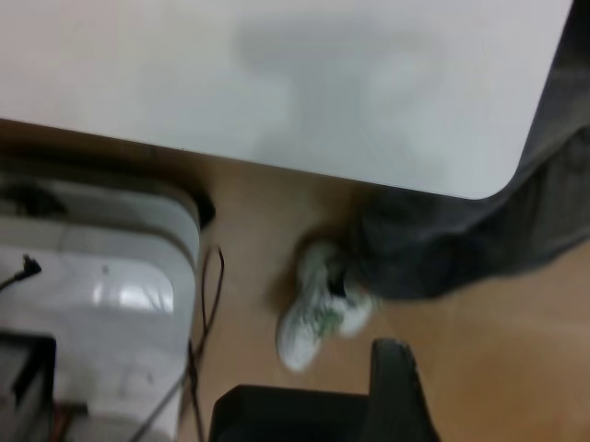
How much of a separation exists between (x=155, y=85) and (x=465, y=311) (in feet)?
3.214

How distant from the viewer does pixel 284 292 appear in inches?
45.04

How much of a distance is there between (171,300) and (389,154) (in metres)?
0.487

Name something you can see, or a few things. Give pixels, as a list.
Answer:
- white shoe (318, 314)

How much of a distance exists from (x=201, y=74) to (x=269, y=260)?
763 millimetres

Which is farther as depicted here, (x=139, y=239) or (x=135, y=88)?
(x=139, y=239)

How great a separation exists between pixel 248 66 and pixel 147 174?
692 mm

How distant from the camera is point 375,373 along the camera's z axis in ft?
0.356

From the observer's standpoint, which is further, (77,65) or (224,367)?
(224,367)

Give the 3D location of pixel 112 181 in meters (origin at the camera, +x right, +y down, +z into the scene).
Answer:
(-0.291, -0.072, 0.920)

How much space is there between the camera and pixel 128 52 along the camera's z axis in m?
0.359

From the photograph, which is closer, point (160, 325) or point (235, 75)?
point (235, 75)

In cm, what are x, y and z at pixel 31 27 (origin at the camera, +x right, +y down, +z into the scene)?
(-15.8, -12.2, 34.6)

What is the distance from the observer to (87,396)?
0.842 metres

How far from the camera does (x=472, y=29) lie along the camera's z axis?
1.257ft

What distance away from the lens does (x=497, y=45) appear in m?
0.389

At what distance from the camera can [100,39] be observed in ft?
1.161

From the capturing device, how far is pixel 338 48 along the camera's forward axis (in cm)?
37.6
